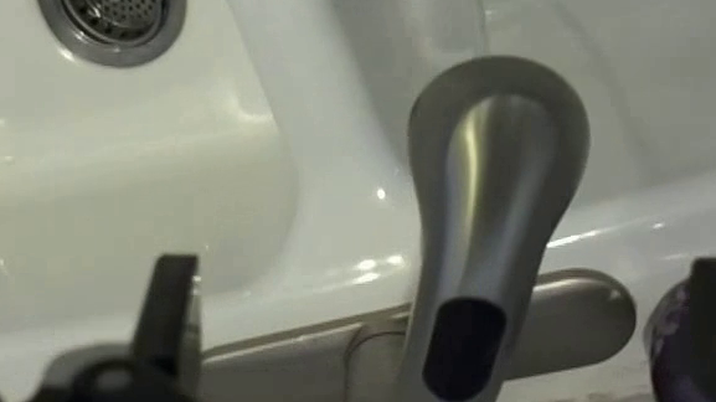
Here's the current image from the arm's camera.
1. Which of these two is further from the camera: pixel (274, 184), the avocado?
I can't spot any avocado.
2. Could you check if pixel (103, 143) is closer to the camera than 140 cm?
Yes
